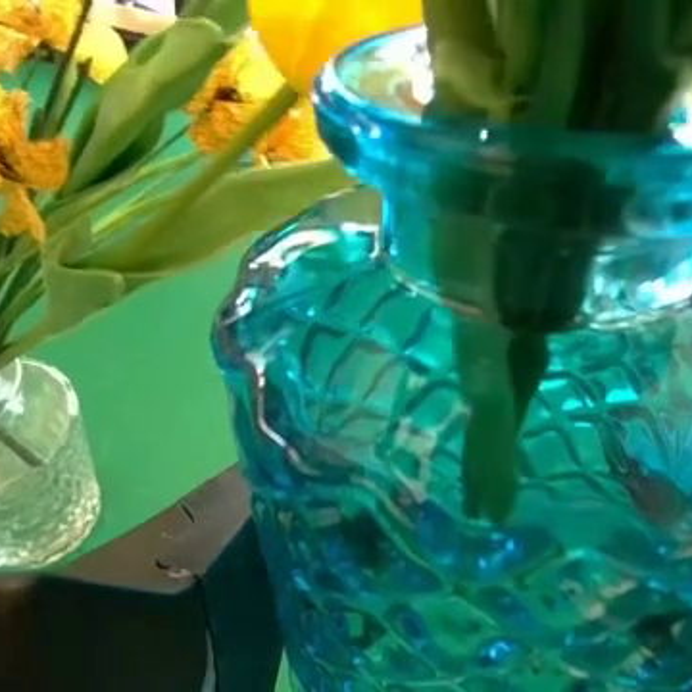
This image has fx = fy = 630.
Pointing the fingers straight at the blue vase @ (x=541, y=243) calls for a shift of 3 millimetres right and 46 millimetres up.
In the wrist camera view, aligning the jaws with the leaf @ (x=156, y=79) takes a move of 68 millimetres left and 66 millimetres up.
Along the tool axis, the leaf @ (x=156, y=79) sits beyond the tool tip by 67 millimetres.
